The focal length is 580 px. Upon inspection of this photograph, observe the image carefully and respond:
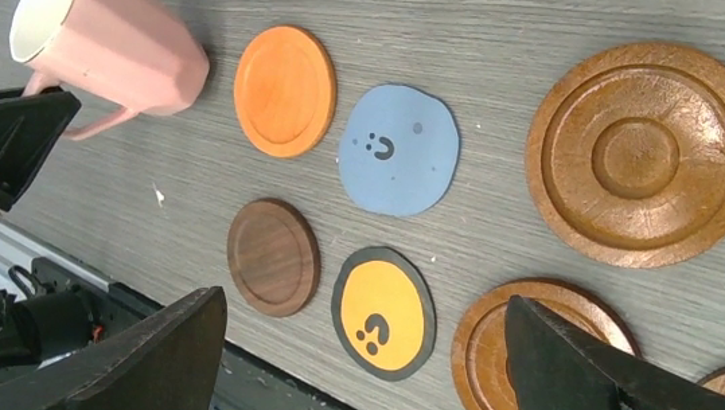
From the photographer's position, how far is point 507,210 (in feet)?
1.093

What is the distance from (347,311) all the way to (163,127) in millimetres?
231

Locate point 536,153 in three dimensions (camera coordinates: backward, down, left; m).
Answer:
(-0.310, -0.027, -0.092)

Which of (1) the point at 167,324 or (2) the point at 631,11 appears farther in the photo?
(2) the point at 631,11

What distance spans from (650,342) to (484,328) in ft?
0.292

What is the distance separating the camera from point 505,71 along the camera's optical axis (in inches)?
12.83

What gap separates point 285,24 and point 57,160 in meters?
0.333

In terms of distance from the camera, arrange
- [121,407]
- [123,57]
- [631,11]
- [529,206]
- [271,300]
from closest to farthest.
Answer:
[121,407] → [631,11] → [529,206] → [123,57] → [271,300]

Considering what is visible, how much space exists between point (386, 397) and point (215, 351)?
27.5cm

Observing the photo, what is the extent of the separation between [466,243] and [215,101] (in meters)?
0.231

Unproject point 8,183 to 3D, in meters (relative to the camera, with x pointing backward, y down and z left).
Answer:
(-0.366, -0.013, 0.221)

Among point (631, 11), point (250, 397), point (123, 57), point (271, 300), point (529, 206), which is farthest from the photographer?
point (250, 397)

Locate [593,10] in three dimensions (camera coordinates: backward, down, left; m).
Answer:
(-0.296, -0.098, -0.117)

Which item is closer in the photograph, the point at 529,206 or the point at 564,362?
the point at 564,362

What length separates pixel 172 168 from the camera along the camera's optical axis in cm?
49.7

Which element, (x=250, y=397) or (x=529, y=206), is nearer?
(x=529, y=206)

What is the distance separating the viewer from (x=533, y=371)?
0.121 meters

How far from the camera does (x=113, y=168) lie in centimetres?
54.6

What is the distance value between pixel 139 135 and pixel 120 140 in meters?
0.029

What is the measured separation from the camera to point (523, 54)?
31.9cm

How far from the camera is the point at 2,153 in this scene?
35.8cm

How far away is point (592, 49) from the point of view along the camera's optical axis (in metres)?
0.298

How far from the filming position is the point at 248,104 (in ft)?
1.410
